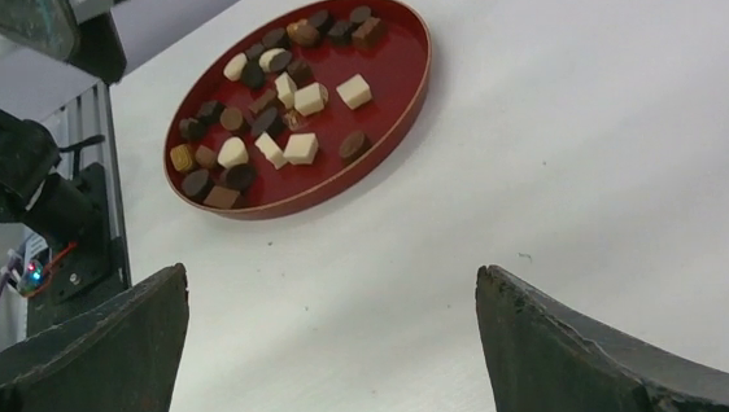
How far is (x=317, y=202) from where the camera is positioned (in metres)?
0.486

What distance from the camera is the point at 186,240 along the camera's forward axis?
1.751 feet

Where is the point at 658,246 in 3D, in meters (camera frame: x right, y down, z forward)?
(0.182, 0.025, 0.355)

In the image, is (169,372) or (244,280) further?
(244,280)

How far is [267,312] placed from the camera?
0.442m

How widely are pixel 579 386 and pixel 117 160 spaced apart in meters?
0.681

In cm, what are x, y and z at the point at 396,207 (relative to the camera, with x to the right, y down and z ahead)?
(2.5, 0.2, 45.5)

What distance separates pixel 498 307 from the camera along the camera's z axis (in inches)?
5.00

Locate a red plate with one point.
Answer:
[411, 68]

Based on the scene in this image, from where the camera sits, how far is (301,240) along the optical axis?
475 millimetres

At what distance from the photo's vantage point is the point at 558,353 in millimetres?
94

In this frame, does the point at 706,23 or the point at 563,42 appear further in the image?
the point at 563,42

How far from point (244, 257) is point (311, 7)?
0.327 metres

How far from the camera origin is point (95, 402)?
0.088 meters

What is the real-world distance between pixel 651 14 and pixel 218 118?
0.433 m

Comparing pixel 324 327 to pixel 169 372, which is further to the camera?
pixel 324 327

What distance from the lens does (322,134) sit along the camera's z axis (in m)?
0.540

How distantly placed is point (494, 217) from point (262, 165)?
0.242 m
